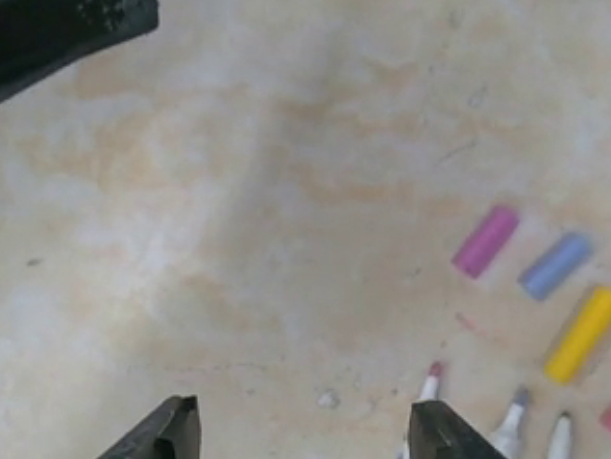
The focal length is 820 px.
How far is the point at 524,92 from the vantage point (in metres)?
0.353

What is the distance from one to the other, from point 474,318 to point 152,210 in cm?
16.0

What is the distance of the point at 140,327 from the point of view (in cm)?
38.2

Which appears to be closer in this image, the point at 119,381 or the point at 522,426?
the point at 522,426

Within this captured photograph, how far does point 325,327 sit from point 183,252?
0.078 meters

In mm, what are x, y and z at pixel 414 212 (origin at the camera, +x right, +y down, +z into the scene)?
(48, -7, 356)

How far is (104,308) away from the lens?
38.9cm

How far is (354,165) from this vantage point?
368 mm

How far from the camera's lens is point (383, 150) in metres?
0.366

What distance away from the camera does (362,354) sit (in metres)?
0.348

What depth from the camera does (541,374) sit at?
12.81 inches

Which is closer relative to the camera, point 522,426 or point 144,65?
point 522,426

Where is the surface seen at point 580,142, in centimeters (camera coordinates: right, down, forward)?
(11.5, -3.6, 34.2)

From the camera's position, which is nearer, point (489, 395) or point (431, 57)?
point (489, 395)

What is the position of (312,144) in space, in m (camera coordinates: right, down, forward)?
(0.004, -0.038, 0.376)

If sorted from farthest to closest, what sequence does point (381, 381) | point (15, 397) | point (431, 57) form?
point (15, 397) > point (431, 57) > point (381, 381)

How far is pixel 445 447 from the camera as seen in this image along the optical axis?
11.5 cm

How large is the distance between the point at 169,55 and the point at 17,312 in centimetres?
14.7

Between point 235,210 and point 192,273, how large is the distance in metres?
0.035

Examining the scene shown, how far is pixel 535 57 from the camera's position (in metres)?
0.355

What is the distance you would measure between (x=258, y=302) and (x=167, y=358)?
0.167 ft

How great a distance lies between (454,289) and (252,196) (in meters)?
0.103

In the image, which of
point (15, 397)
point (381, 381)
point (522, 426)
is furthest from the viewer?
point (15, 397)
